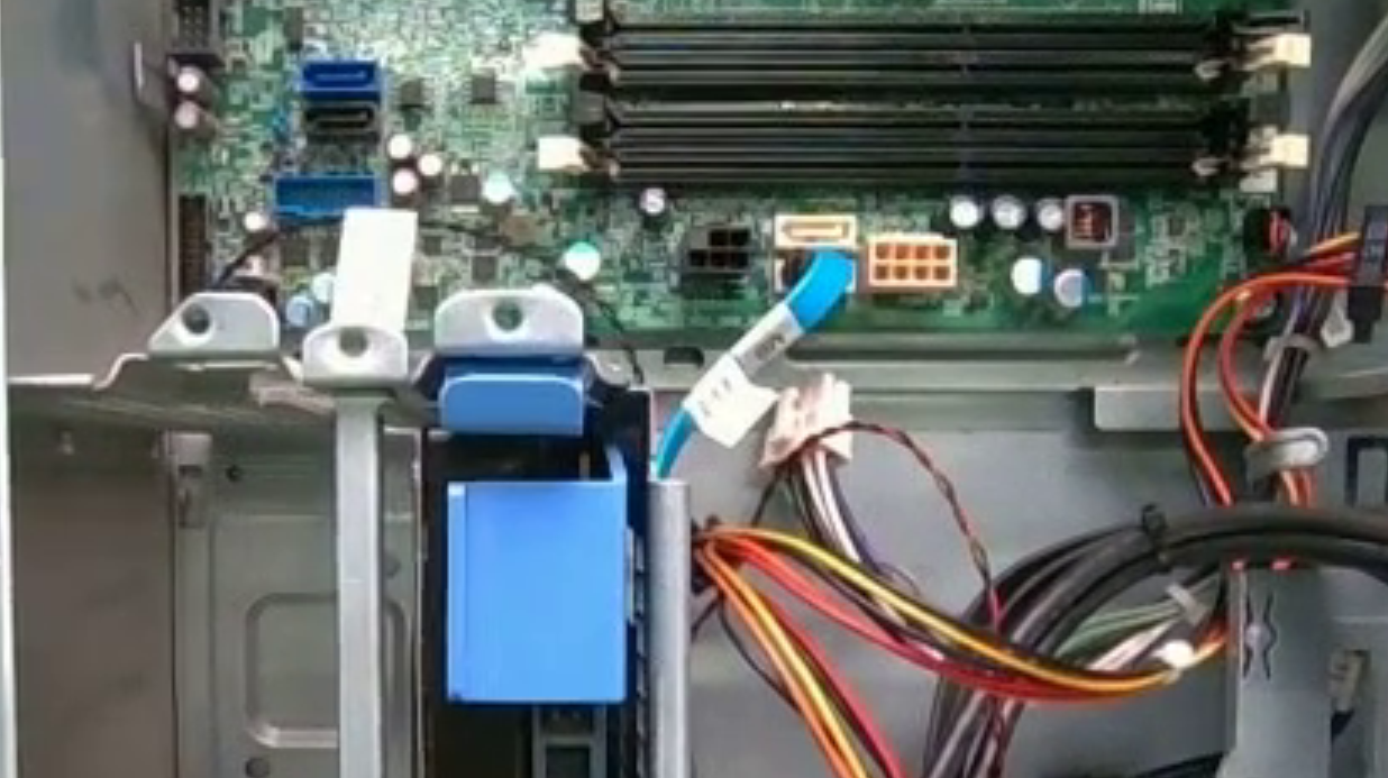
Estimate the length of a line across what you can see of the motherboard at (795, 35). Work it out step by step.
True span ~ 23.5 cm
Edges: (173, 35), (1288, 35)
Span in pixels = 1288 - 173 = 1115 px
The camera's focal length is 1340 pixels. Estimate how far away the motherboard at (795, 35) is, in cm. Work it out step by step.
Distance = focal length * true span / span in pixels = 1340 * 23.5 / 1115 = 28.2 cm
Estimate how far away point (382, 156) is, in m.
0.294
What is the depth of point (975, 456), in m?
0.308
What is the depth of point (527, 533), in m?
0.157
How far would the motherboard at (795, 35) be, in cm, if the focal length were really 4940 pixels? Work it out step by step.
Distance = focal length * true span / span in pixels = 4940 * 23.5 / 1115 = 104.1 cm
